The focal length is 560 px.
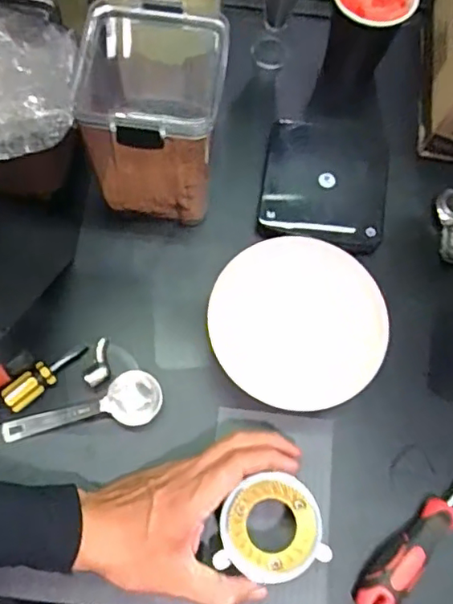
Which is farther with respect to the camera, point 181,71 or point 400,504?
point 181,71

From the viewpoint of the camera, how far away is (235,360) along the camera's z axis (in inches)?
17.44

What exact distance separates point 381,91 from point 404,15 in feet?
0.260

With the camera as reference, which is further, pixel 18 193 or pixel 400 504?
pixel 18 193

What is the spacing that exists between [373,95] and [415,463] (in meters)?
0.365

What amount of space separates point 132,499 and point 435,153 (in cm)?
43.6

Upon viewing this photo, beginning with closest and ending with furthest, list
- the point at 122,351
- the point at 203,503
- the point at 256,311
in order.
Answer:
the point at 203,503, the point at 256,311, the point at 122,351

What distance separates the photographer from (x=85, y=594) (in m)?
0.429

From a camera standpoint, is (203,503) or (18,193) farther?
(18,193)

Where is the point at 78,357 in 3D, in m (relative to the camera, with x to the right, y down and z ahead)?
(-0.129, 0.049, 0.483)

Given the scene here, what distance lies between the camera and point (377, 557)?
0.452m

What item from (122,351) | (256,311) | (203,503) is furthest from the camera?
(122,351)

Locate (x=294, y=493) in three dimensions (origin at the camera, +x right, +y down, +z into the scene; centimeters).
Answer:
(5.0, 14.1, 41.5)

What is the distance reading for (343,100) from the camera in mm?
590

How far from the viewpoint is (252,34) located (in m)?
0.615

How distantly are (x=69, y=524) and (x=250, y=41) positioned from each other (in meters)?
0.518

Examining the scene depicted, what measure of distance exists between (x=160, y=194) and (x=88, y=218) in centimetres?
7.2

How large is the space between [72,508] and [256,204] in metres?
0.311

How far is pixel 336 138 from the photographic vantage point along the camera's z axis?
1.866ft

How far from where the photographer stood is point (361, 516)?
463mm

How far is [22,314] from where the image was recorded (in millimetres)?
485

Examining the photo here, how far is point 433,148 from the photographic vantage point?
0.560 meters

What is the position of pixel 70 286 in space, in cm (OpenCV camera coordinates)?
(-14.3, -1.4, 50.6)
